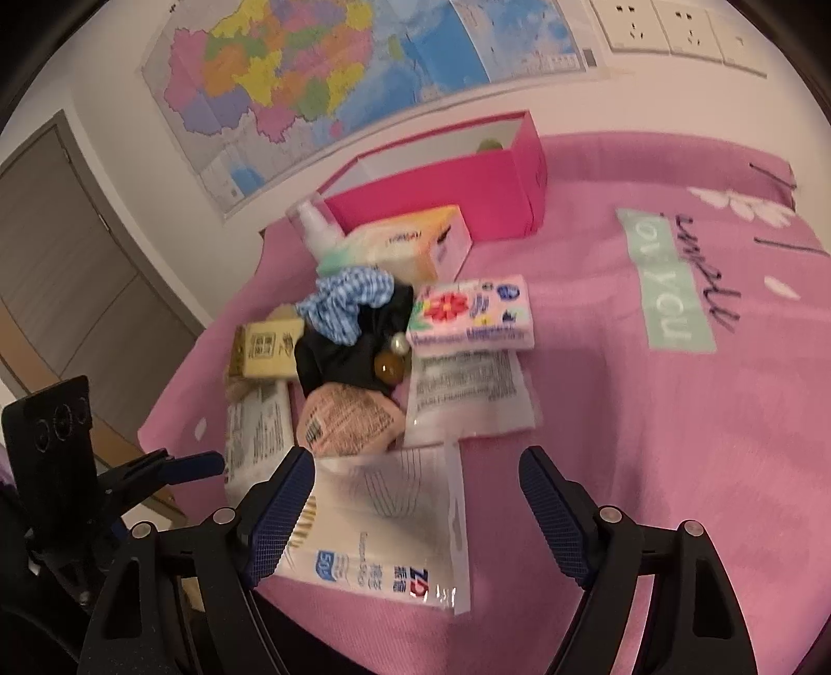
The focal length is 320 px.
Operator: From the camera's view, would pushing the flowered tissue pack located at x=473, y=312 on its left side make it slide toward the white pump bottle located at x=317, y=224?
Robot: No
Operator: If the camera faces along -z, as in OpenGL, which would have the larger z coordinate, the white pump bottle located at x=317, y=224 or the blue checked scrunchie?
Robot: The blue checked scrunchie
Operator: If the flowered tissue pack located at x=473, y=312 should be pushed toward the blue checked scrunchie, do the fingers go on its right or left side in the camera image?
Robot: Right
